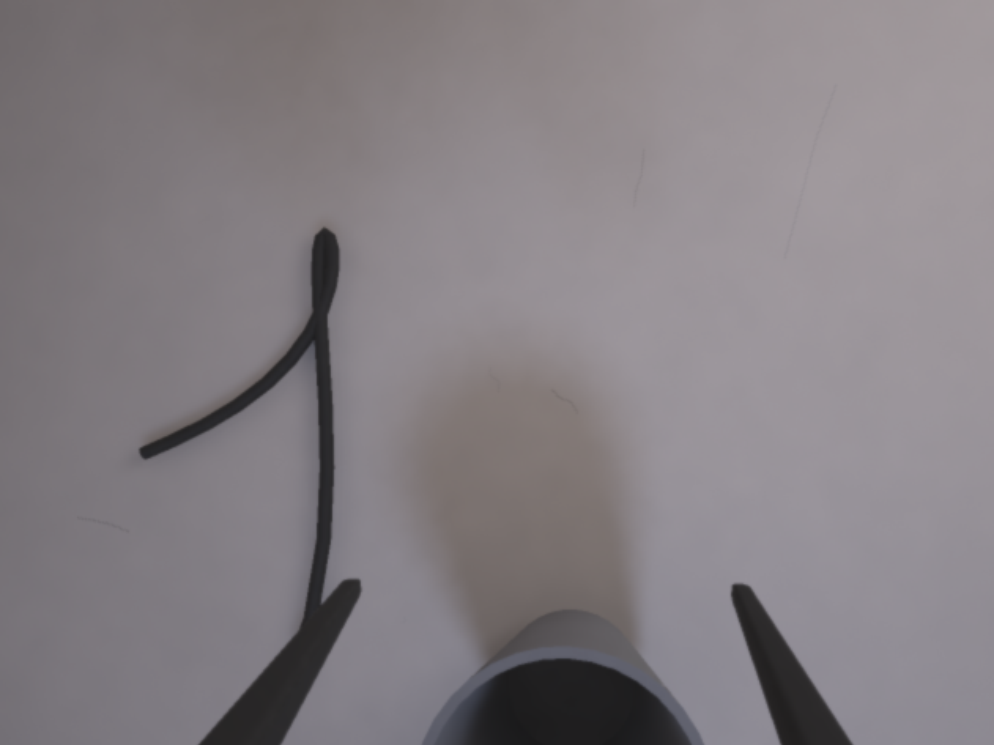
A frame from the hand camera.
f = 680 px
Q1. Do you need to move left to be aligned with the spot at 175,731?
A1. yes

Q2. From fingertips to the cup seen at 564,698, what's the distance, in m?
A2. 0.133

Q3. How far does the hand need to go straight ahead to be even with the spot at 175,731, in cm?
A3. 8.1

